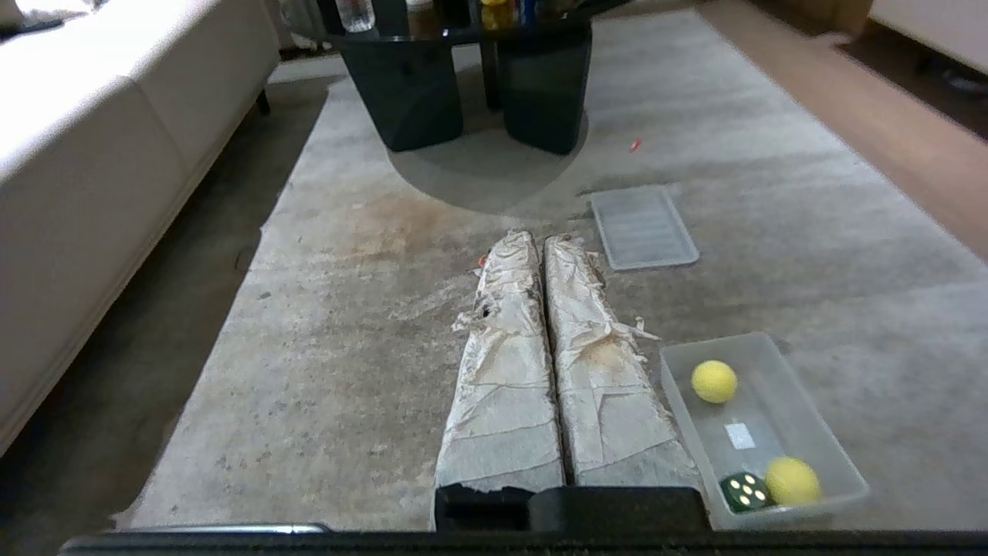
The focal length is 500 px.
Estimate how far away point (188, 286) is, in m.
1.18
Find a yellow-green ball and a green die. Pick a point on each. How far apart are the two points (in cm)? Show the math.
Yellow-green ball: pixel (715, 379), depth ~ 77.8 cm
Green die: pixel (742, 487), depth ~ 66.1 cm
Gap across the image ~ 12.3 cm
Depth gap = 77.8 - 66.1 = 11.7 cm
Distance = sqrt(gap across the image**2 + depth gap**2) = sqrt(12.3**2 + 11.7**2) = 17.0 cm
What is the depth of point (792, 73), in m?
1.66
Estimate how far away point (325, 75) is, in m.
2.08
